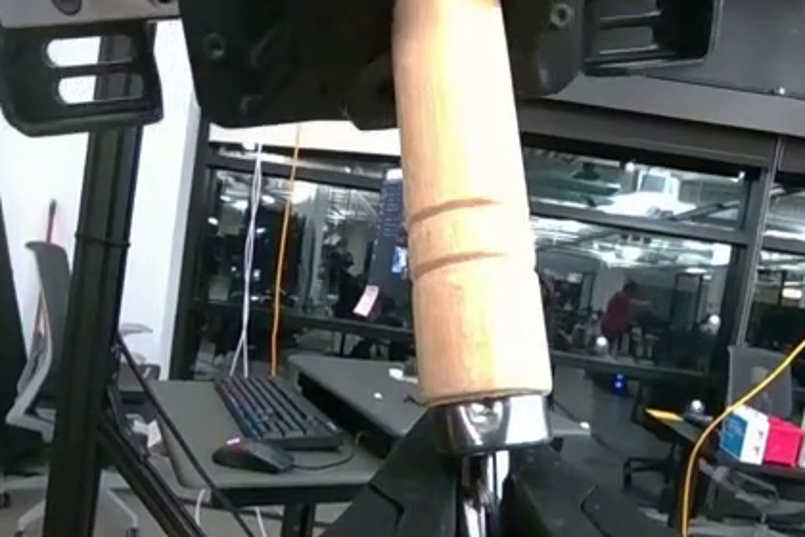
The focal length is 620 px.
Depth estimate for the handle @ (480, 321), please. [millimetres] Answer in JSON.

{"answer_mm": 78}

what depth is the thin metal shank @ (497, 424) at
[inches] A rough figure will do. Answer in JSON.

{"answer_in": 3}

